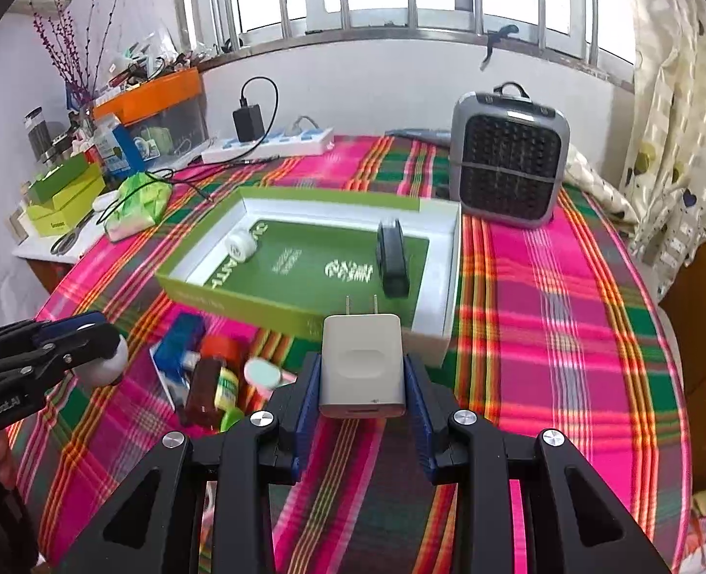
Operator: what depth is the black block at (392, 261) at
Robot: 21.6 centimetres.
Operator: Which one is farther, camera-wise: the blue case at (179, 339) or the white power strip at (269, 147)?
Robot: The white power strip.
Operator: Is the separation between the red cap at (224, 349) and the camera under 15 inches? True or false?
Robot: True.
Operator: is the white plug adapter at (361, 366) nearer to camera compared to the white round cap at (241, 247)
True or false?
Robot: True.
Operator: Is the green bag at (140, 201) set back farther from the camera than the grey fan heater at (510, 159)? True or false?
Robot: True.
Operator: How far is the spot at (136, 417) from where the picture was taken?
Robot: 16.4 centimetres.
